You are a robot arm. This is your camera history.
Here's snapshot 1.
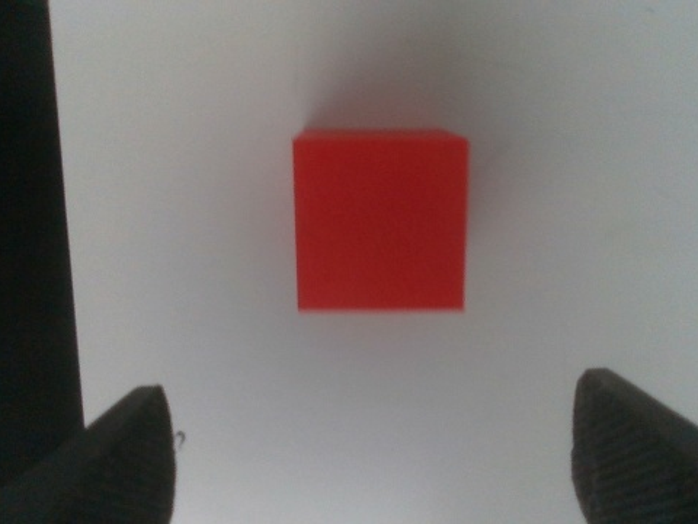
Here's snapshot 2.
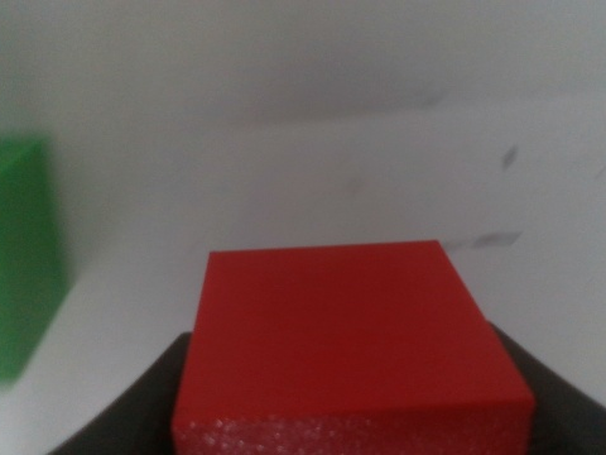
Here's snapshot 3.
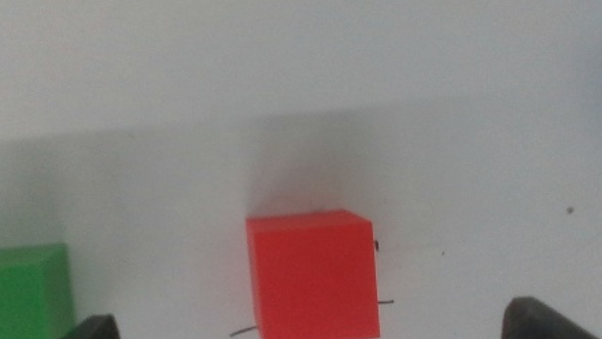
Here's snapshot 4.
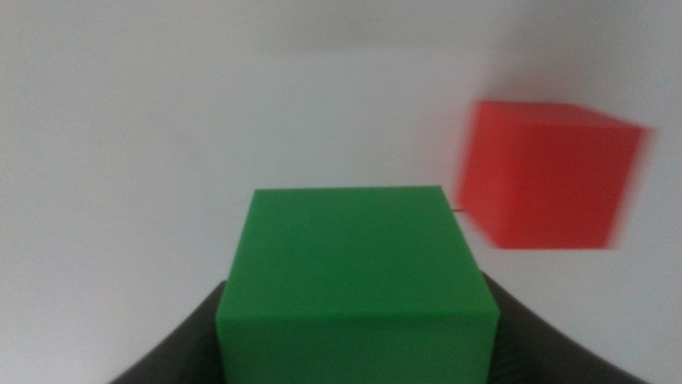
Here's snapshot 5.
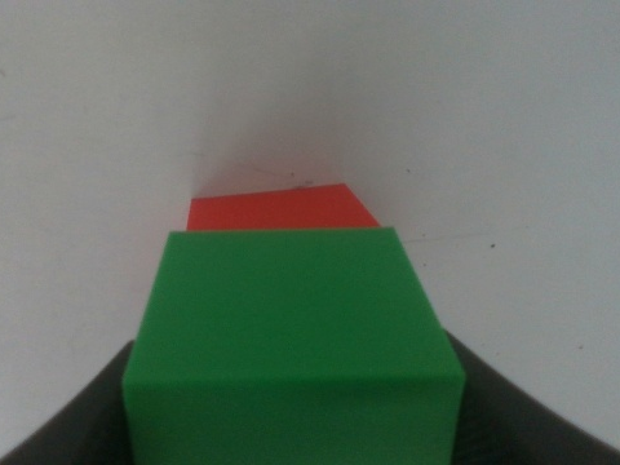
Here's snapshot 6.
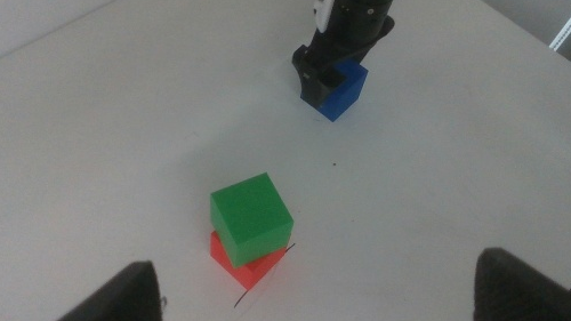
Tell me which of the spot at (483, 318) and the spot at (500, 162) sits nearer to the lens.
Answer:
the spot at (483, 318)
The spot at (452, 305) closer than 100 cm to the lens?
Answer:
yes
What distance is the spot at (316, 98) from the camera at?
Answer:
about 59.5 cm
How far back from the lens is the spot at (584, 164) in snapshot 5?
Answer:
about 19.3 cm
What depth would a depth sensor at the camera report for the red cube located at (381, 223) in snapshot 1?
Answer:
about 17.6 cm
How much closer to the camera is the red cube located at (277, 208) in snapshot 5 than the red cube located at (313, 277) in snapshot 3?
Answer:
6.6 cm
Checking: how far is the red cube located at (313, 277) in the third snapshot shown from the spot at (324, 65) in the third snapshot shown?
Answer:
about 11.1 cm
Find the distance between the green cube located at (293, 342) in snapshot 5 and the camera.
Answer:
about 9.5 cm
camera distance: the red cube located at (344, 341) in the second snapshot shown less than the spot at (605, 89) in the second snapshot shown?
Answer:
yes
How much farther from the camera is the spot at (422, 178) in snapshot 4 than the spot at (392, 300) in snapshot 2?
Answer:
12.3 cm
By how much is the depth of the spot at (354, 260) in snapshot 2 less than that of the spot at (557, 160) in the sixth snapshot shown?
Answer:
49.4 cm
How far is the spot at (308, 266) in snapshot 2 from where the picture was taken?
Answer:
about 11.3 cm
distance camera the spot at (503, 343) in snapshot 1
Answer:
about 24.2 cm
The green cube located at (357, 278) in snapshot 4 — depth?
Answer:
about 10.2 cm
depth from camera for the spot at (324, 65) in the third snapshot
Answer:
about 29.9 cm
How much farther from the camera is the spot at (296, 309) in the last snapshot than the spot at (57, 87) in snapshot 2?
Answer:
31.7 cm
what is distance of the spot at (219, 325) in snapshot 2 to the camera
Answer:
about 9.4 cm
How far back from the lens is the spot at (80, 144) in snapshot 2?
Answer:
about 17.1 cm
